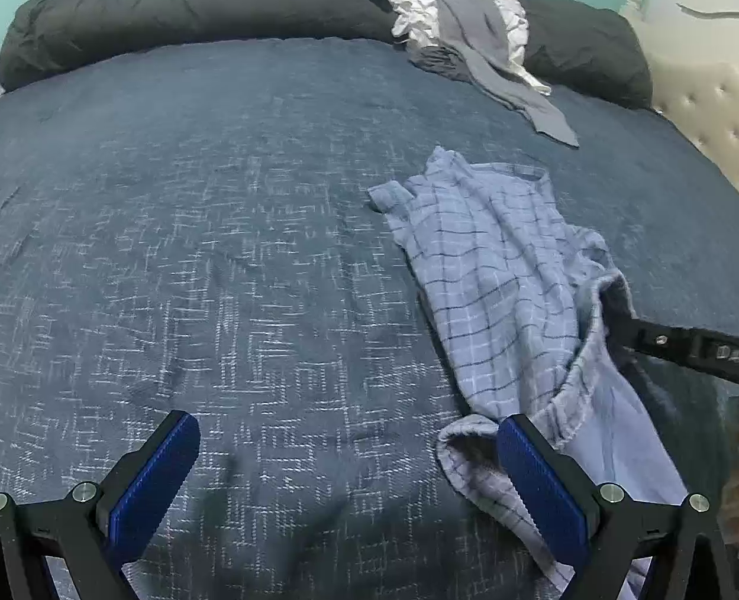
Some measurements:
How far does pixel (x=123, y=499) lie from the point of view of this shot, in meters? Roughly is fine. 0.06 meters
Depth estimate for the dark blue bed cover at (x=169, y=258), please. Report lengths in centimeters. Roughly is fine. 20 centimeters
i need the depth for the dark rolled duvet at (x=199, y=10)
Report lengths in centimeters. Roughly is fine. 51 centimeters
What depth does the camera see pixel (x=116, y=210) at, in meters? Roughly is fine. 0.22 meters
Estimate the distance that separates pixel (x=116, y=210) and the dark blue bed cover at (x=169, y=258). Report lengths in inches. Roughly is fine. 3 inches
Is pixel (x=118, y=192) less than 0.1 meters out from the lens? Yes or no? no
